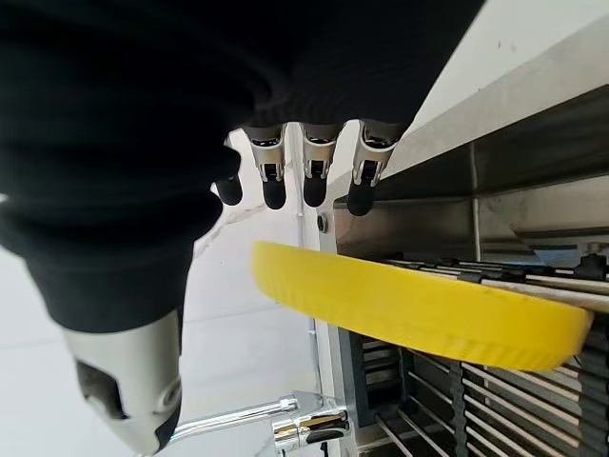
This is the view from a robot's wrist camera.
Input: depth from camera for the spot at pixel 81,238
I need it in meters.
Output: The depth is 0.043 meters.
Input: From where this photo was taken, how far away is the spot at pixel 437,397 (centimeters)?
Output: 36.0 centimeters.
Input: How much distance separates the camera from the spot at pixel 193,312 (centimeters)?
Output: Approximately 52.2 centimeters.
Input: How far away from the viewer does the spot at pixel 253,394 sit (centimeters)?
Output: 54.8 centimeters.
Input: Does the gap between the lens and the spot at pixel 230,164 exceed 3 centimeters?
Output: Yes.
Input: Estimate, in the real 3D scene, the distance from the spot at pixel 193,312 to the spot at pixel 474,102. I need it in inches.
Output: Best guess: 19.0 inches.
